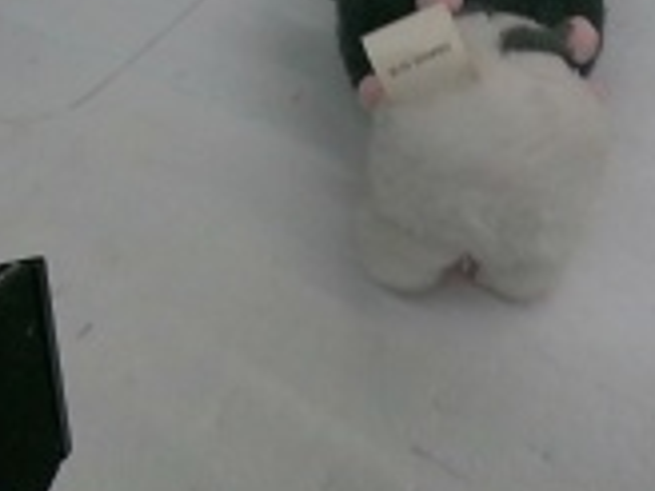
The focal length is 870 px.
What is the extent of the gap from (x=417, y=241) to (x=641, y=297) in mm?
56

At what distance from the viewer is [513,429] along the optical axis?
0.18m

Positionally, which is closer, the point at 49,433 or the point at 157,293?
the point at 49,433

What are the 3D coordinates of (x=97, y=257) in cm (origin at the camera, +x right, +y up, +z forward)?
(-5.7, -0.3, 22.2)

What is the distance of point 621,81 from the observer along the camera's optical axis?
0.771 feet

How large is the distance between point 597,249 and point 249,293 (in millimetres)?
83

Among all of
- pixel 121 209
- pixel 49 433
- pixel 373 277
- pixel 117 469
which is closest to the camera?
pixel 49 433

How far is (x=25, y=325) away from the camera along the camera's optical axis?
86 mm

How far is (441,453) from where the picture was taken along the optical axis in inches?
7.03

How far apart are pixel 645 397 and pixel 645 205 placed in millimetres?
52

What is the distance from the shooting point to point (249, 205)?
22.6cm

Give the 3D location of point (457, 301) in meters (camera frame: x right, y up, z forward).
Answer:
(0.030, -0.013, 0.200)

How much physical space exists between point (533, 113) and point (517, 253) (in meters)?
0.03

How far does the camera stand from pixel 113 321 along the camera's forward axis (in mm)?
210

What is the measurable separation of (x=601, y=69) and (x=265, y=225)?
0.10 metres

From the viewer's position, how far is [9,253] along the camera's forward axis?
22.7cm

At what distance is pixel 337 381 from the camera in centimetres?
19.2

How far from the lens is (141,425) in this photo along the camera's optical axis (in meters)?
0.19

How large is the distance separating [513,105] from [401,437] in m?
0.07

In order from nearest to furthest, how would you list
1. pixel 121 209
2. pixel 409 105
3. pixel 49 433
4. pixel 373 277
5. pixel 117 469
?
pixel 49 433 < pixel 409 105 < pixel 117 469 < pixel 373 277 < pixel 121 209

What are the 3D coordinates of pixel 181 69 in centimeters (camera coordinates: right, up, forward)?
(-4.3, 5.2, 26.1)

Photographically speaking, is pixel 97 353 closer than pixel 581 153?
No

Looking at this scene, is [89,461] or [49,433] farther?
[89,461]
